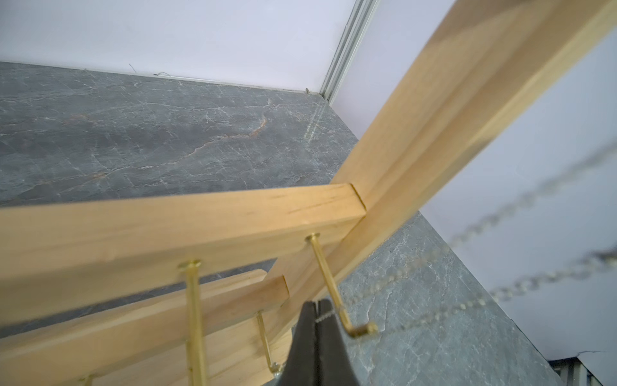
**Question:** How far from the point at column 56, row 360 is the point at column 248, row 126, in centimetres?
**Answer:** 34.9 cm

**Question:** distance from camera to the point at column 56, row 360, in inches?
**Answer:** 3.8 in

